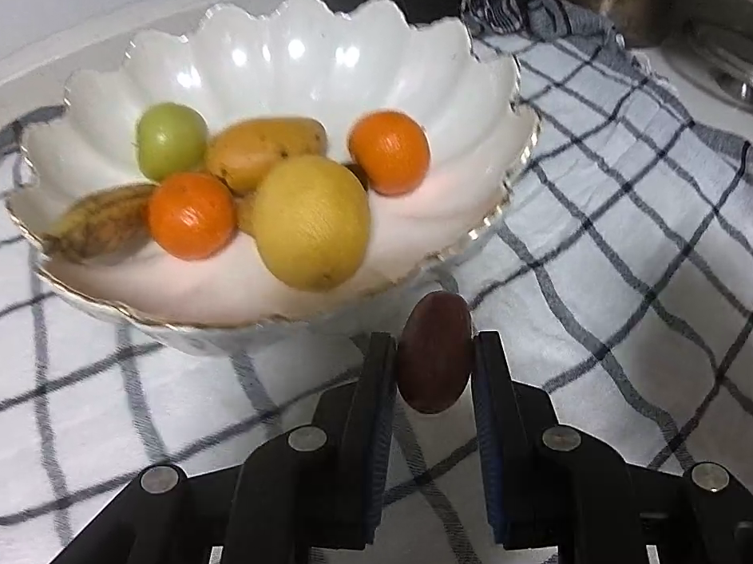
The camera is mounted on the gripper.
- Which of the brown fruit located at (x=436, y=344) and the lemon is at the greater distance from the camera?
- Farther: the lemon
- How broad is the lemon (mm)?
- Around 52 mm, I'd say.
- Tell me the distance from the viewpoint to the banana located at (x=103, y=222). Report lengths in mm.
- Its depth is about 186 mm.
